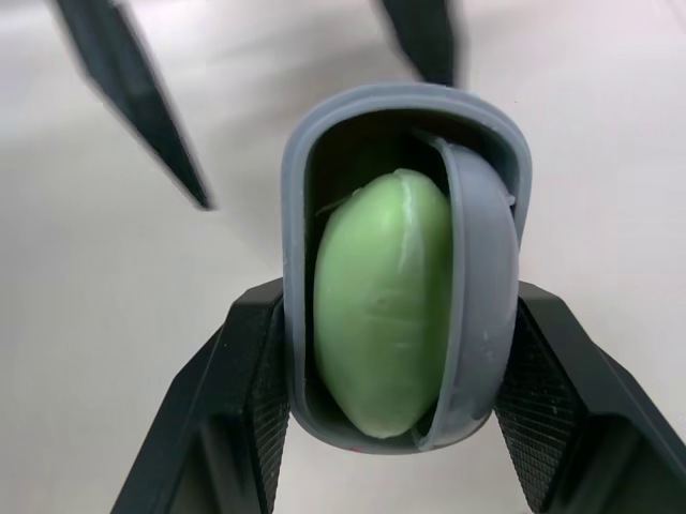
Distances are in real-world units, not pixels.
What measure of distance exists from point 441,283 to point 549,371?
0.02m

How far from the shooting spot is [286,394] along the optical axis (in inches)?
2.93

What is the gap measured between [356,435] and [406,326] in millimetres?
28

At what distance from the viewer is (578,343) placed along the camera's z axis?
6.3 cm

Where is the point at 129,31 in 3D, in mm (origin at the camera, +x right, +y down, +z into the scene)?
(-55, -58, 106)

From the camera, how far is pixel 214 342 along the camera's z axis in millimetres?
66

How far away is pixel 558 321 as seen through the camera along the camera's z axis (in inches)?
2.61

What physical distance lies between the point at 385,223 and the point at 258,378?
0.093ft

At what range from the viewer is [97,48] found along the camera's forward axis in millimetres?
104

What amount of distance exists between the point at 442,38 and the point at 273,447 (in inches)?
3.51

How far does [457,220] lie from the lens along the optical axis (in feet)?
0.19

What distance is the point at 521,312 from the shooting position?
69 mm

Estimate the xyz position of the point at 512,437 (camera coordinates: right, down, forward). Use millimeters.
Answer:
(30, 31, 73)

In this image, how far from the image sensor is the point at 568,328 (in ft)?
0.21

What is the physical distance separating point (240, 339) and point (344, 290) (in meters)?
0.02

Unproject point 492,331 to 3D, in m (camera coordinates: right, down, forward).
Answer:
(0.021, 0.011, 0.061)

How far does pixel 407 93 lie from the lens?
0.06 meters
